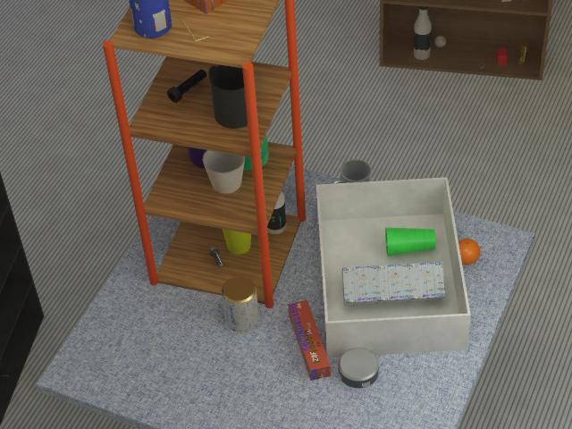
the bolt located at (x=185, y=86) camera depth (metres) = 2.57
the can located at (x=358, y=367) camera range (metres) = 2.63
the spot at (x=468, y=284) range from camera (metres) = 2.81
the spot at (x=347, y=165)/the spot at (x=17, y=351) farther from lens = spot at (x=17, y=351)
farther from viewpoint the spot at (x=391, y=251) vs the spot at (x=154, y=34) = spot at (x=391, y=251)
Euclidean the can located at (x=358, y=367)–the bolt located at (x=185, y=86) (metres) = 0.69
